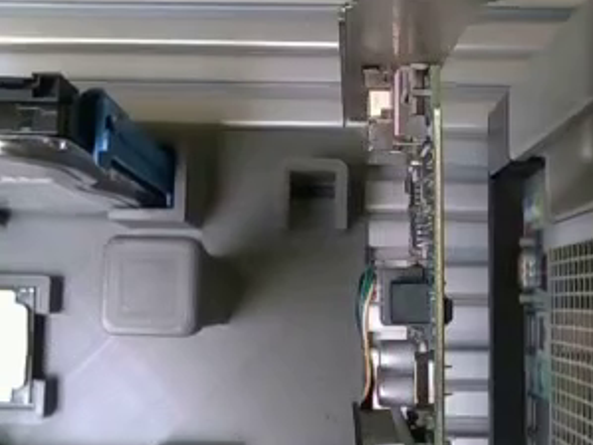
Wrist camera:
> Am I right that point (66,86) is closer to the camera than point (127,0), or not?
yes
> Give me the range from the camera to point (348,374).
approx. 362 millimetres
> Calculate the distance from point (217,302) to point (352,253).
approx. 67 millimetres
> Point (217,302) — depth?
approx. 366 millimetres
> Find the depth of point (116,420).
approx. 364 millimetres
